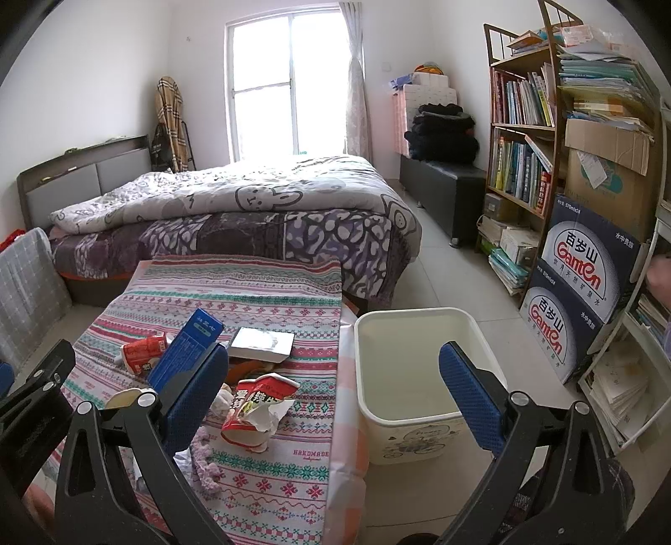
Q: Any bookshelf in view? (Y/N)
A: Y
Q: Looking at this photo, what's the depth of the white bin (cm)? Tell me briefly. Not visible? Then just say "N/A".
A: Looking through the camera, the white bin is about 51 cm away.
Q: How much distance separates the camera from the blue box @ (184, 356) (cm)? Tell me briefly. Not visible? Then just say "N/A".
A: The estimated depth of the blue box @ (184, 356) from the camera is 31 cm.
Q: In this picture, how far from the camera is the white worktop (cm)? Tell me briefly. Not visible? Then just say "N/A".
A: N/A
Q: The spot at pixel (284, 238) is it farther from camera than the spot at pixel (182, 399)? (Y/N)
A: Y
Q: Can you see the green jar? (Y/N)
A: N
